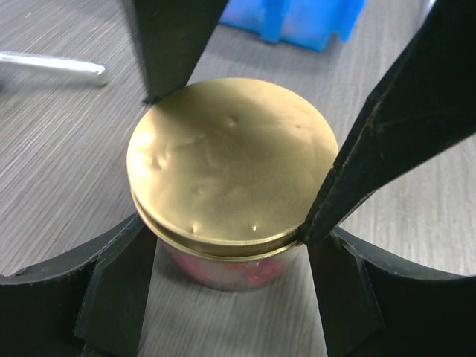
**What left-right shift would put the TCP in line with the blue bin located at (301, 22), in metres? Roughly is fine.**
0.06 m to the right

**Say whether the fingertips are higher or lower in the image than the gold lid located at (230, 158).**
lower

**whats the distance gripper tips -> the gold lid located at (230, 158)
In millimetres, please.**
approximately 50 mm

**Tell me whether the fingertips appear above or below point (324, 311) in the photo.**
above

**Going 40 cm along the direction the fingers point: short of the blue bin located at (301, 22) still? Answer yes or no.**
no

